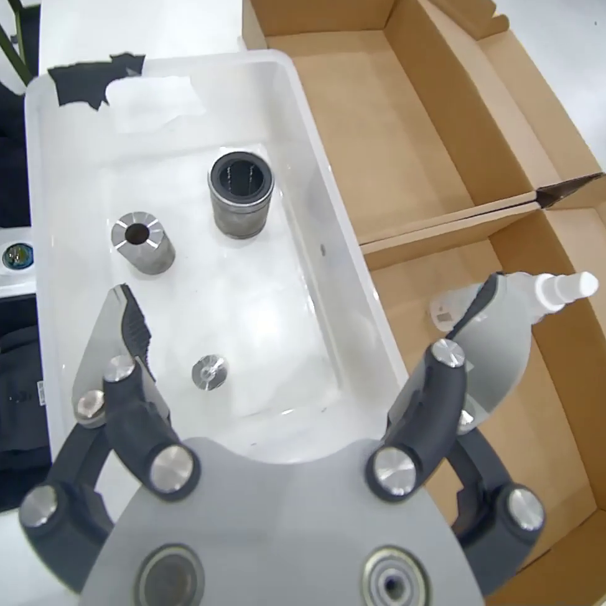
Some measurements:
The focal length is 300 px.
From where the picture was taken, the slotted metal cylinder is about 24 cm away.
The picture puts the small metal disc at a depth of 21 cm.
